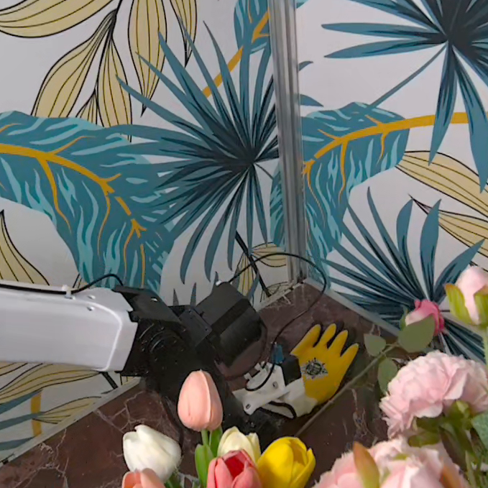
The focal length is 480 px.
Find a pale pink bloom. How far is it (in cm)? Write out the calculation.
Pixel: (440, 379)
Endpoints: (380, 403), (485, 373)
Span in pixels = √((485 - 380)² + (403 - 373)²) = 109 px
True span ≈ 6.3 cm
Depth = focal length · true span / span in pixels = 480 · 6.3 / 109 = 27.7 cm
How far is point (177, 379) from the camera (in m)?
0.472
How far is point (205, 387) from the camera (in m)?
0.379
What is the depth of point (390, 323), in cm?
90.0
